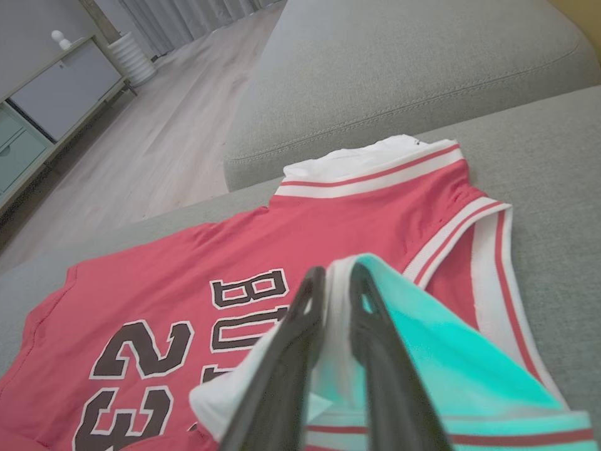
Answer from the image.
Question: What depth does the camera see the point at 288,34 at?
Answer: ~71.3 cm

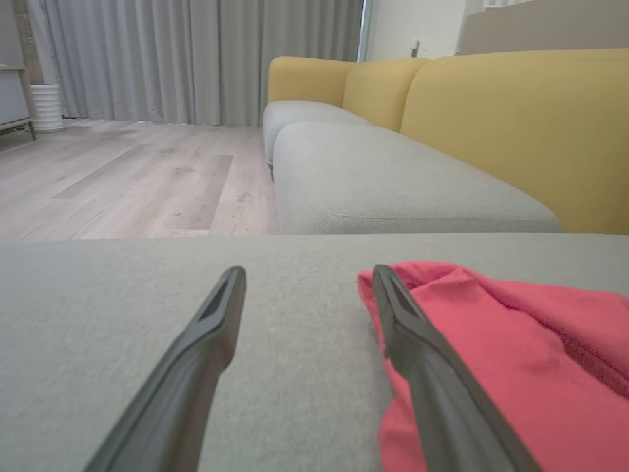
Question: What depth does the camera see the point at 93,397 at?
Answer: ~17.6 cm

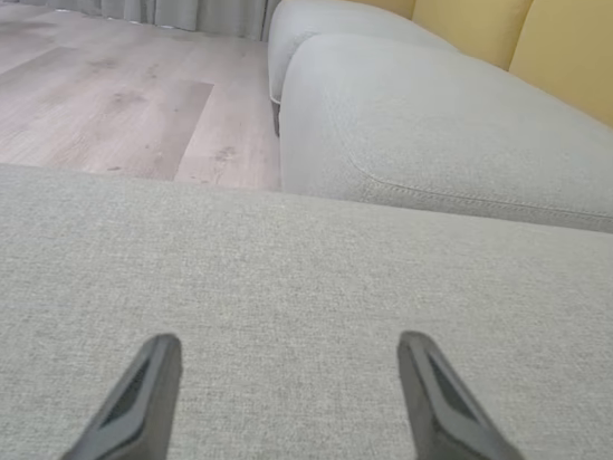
Question: What depth does the camera see the point at 8,15 at?
Answer: ~292.9 cm

